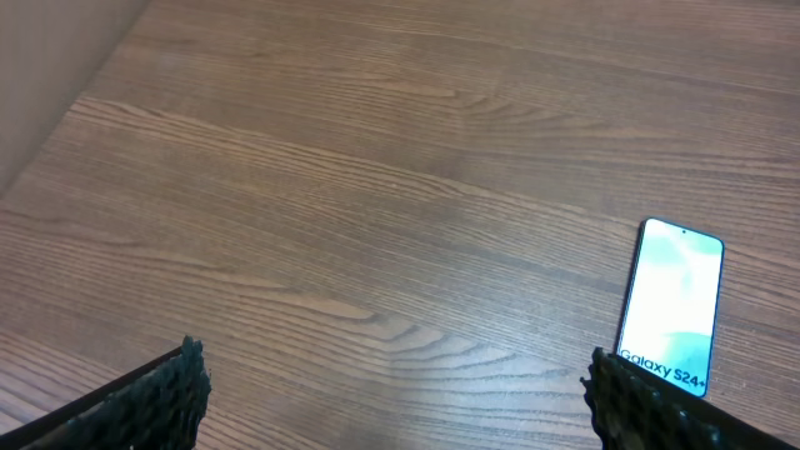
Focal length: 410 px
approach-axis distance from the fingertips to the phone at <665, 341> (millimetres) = 206
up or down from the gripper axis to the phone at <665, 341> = down
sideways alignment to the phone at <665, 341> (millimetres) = 235 to the right
